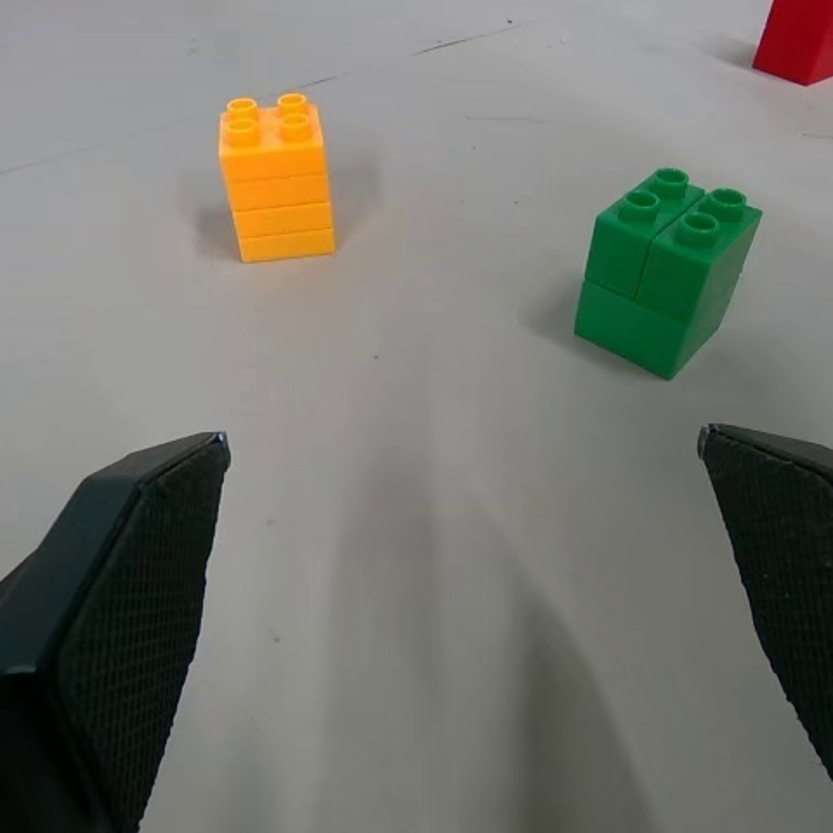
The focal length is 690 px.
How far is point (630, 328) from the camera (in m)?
0.186
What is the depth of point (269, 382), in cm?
19.8
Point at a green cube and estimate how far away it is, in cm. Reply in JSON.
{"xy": [669, 271], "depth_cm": 17.0}
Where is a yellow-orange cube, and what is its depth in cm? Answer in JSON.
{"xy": [278, 179], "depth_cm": 21.5}
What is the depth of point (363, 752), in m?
0.125
